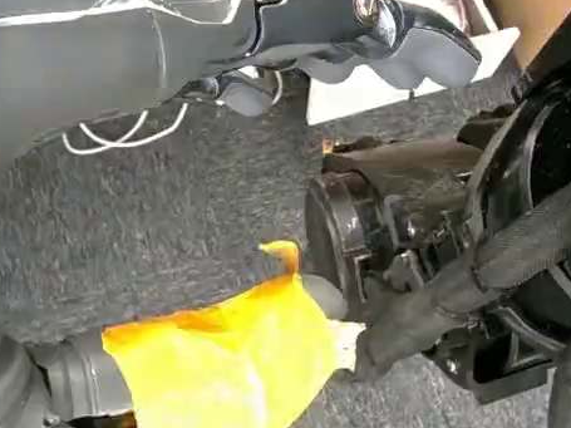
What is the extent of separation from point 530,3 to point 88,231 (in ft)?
2.925

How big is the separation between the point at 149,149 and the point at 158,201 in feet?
0.328

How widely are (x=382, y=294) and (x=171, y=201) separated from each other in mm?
669

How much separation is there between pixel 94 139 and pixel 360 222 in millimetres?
739

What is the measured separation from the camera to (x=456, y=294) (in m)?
0.205

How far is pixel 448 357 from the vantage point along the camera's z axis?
0.329 metres

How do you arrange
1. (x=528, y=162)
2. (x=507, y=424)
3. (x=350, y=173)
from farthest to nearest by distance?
(x=507, y=424) > (x=350, y=173) > (x=528, y=162)

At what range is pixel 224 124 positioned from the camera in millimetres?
1025

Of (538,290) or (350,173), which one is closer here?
(538,290)

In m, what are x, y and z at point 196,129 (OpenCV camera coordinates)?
(-0.162, -0.156, 1.019)

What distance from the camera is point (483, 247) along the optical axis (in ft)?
0.630

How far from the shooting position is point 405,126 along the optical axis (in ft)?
3.399

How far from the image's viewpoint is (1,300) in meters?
0.913

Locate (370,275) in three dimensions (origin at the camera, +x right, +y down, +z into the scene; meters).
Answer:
(0.061, 0.044, 0.379)

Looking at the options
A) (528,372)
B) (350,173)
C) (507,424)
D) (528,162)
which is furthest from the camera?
(507,424)

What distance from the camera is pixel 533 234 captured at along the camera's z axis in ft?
0.572

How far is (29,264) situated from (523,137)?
2.932 ft

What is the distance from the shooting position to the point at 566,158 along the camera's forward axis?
205mm

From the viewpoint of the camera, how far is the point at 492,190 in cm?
22.7

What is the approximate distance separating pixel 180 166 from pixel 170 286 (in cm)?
21.8

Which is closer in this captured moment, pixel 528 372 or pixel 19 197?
pixel 528 372

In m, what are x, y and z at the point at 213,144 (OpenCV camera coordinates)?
(-0.129, -0.128, 1.012)

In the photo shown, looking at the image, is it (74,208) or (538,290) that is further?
(74,208)
